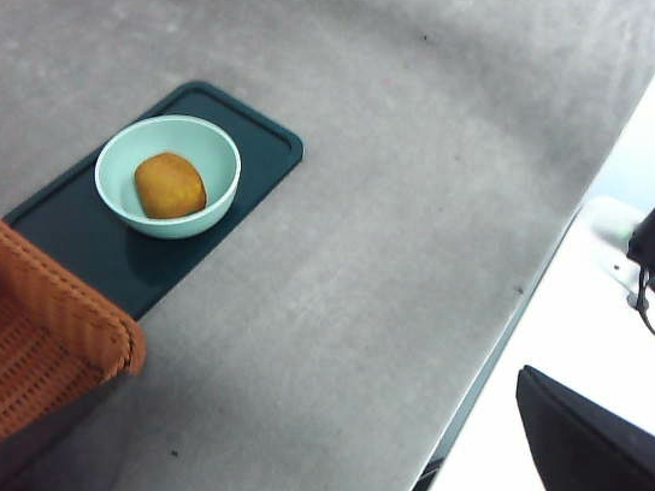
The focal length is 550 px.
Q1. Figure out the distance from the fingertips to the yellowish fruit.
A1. 38.5 cm

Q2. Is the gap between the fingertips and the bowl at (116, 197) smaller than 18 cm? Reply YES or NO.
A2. NO

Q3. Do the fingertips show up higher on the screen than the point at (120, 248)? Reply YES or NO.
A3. NO

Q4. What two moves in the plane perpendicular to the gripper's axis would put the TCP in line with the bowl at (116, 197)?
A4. left by 18.9 cm; down by 5.3 cm

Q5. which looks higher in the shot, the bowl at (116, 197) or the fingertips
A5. the bowl at (116, 197)

